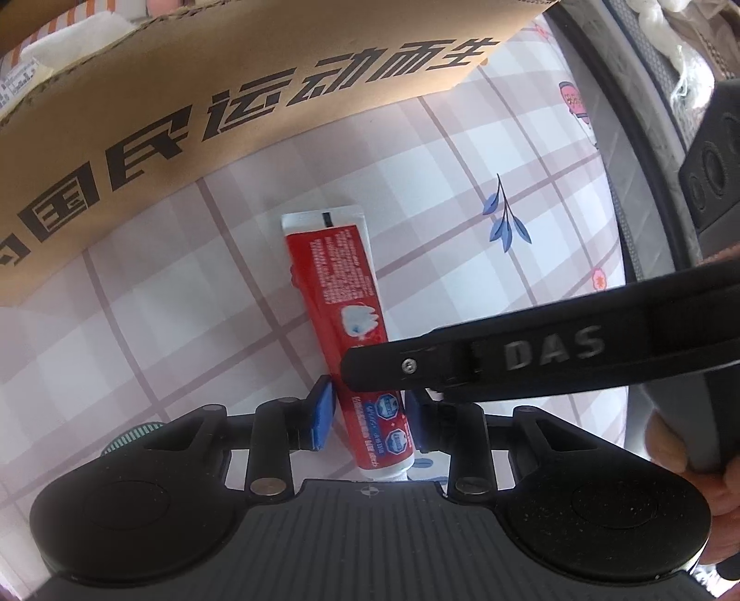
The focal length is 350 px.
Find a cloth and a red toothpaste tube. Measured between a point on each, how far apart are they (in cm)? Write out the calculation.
Cloth: pixel (183, 311), depth ≈ 14.6 cm
Red toothpaste tube: pixel (329, 253), depth ≈ 14.6 cm
Offset across the image ≈ 7.5 cm
Depth offset = 14.6 - 14.6 = 0.0 cm
Distance = sqrt(offset across the image^2 + depth offset^2) = sqrt(7.5^2 + 0.0^2) = 7.5 cm
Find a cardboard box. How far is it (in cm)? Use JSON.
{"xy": [204, 86], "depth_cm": 8.1}
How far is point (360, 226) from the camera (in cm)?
16.8
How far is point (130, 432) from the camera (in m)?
0.13
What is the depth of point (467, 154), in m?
0.20
